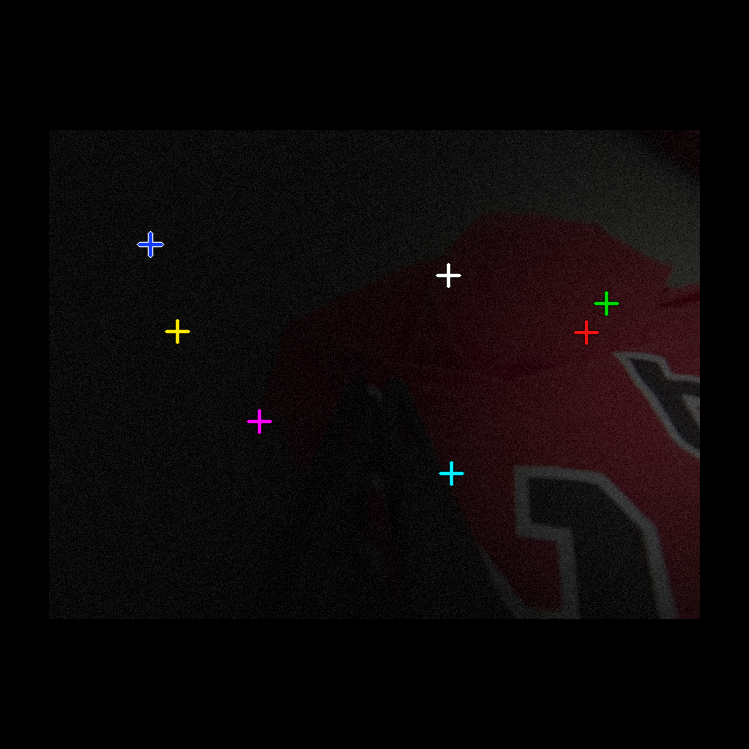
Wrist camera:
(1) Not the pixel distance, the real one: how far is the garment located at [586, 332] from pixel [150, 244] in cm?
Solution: 12.9
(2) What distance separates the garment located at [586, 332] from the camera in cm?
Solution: 11.0
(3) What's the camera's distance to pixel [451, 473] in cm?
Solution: 8.9
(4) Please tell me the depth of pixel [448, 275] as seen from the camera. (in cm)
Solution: 11.0
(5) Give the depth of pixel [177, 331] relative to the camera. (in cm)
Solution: 11.2
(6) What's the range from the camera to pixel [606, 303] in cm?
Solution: 11.3
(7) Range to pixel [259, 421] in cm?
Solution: 10.5
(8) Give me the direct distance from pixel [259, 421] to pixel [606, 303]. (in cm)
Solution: 9.7
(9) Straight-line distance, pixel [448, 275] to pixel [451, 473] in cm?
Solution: 5.2
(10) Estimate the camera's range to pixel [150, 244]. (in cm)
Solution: 12.6
